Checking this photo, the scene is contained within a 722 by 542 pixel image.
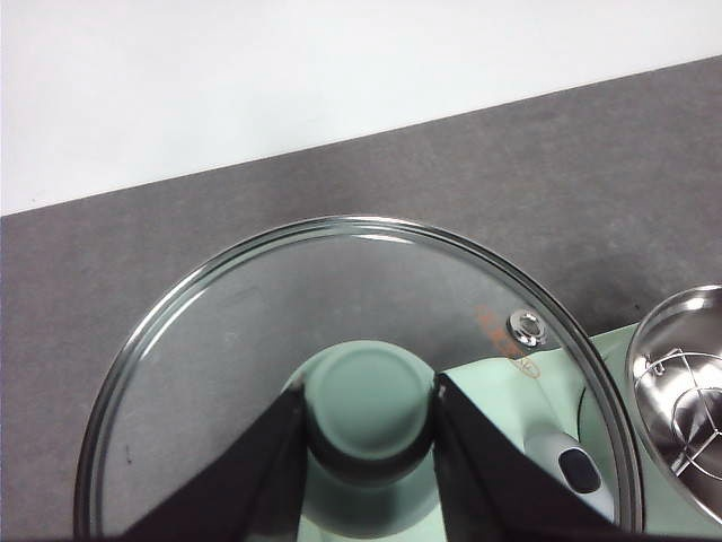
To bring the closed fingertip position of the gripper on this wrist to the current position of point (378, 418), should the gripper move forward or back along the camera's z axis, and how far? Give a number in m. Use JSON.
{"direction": "back", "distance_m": 0.019}

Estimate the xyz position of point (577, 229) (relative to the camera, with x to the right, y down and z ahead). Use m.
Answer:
(0.209, -0.042, 0.518)

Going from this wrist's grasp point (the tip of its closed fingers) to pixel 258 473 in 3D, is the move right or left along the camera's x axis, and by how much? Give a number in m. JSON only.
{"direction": "left", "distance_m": 0.019}

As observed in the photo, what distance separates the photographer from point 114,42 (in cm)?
41.7

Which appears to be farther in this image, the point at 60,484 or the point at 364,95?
the point at 364,95

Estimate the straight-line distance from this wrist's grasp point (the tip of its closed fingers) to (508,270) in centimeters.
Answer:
7.9

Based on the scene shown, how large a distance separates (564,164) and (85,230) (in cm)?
50.8

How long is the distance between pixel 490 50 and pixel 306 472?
0.53 meters

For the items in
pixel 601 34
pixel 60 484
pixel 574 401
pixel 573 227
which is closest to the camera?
pixel 574 401

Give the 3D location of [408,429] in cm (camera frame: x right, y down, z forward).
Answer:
(0.8, 3.2, 10.3)

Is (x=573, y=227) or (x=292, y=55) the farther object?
(x=573, y=227)

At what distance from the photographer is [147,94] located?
0.47 metres

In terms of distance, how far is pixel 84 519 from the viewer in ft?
0.47

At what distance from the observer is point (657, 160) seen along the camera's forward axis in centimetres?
56.3

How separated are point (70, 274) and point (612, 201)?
0.55 metres

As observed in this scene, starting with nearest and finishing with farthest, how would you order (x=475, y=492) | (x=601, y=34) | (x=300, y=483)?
(x=475, y=492)
(x=300, y=483)
(x=601, y=34)

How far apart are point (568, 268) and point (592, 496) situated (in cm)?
26.1

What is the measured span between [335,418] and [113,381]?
0.293ft

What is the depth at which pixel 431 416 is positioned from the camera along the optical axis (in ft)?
0.35

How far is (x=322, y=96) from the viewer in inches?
20.68

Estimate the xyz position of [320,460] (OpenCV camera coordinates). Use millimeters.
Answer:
(-10, 38, 104)

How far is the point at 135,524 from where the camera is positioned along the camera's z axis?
72 millimetres

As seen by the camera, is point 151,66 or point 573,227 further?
point 573,227

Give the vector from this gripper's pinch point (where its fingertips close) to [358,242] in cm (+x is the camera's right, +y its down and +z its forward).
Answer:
(-0.5, -4.0, 6.1)

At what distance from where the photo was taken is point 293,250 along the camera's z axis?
18.4 cm

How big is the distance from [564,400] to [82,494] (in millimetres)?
295

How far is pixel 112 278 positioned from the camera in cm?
49.3
